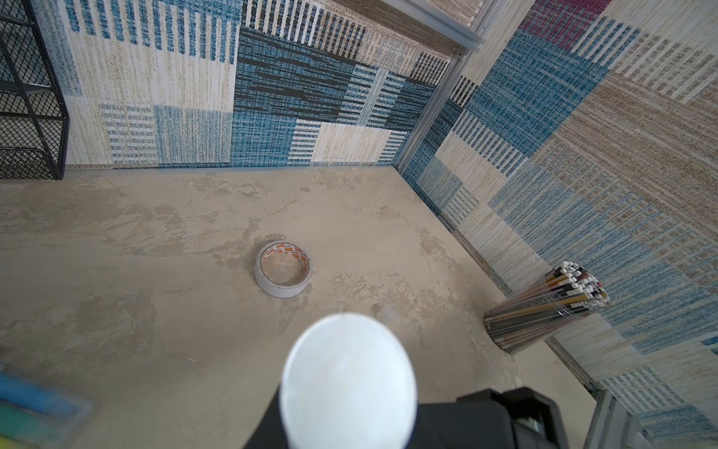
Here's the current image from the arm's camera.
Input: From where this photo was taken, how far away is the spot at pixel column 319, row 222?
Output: 537 mm
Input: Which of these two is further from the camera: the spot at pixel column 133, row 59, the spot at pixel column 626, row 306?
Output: The spot at pixel column 626, row 306
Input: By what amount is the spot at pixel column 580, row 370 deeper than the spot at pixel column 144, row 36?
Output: 195 mm
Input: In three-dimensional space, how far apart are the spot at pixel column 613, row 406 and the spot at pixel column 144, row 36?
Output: 1046 mm
